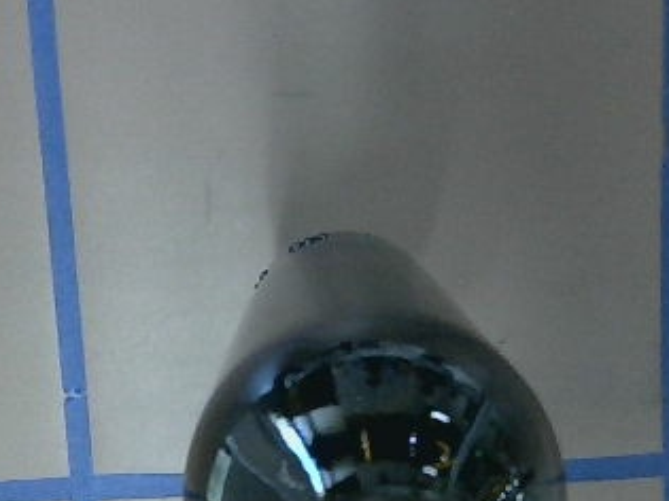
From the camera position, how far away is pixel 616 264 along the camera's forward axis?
388mm

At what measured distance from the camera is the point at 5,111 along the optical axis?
0.382 meters

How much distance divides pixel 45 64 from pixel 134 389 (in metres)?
0.131

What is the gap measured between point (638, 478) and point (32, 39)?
295mm

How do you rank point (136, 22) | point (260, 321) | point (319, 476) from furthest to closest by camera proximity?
point (136, 22)
point (260, 321)
point (319, 476)

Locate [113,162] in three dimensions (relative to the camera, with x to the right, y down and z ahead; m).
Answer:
(-0.086, -0.034, 0.384)

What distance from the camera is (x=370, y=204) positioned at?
15.20 inches

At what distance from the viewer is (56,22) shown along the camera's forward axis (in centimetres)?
37.9

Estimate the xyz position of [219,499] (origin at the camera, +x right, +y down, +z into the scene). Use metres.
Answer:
(-0.021, 0.045, 0.175)

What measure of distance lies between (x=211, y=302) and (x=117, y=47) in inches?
4.10

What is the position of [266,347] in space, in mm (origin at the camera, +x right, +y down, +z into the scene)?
(-13, 19, 187)

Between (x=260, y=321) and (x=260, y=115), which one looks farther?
(x=260, y=115)

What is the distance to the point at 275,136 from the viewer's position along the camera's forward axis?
1.258ft

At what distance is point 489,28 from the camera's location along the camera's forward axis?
380 mm

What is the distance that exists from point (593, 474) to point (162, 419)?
0.177 meters

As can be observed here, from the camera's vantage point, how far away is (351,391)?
17.2 cm

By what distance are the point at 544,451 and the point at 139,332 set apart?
0.782ft

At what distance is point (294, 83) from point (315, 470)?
23.9cm

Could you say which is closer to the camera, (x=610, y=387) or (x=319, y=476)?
(x=319, y=476)

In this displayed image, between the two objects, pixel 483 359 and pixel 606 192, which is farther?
pixel 606 192

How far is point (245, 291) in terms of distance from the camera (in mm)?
388

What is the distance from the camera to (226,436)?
0.581ft

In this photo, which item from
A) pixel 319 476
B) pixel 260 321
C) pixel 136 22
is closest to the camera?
pixel 319 476
